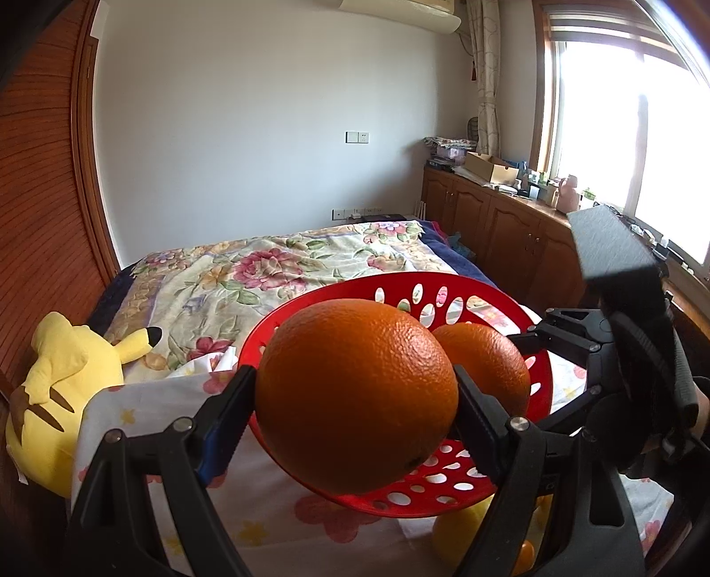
Input: What's the range from the camera to the surface at (278, 443) in inches? A rough figure will do. Digits only.
Output: 3
Input: Which of these is closer to the viewer: the surface at (272, 209) or the surface at (213, 247)?
Output: surface at (213, 247)
Input: The surface at (185, 285) — depth in inches? A rough figure will do. Digits only.
Output: 34
